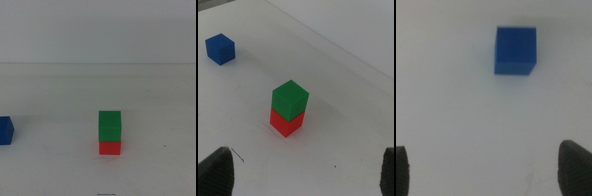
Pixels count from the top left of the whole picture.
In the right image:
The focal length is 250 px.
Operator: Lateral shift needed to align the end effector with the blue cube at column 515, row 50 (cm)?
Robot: 4.2 cm right.
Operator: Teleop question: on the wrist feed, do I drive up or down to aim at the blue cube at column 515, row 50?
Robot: Up.
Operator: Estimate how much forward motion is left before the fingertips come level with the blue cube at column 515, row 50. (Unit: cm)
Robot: Around 20.0 cm.
